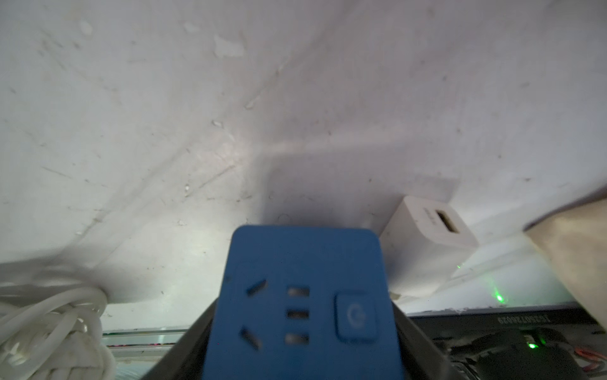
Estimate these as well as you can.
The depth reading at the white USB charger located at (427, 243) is 8.0 cm.
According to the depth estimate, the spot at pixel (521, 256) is 12.1 cm from the camera.
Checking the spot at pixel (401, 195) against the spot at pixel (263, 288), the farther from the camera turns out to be the spot at pixel (401, 195).
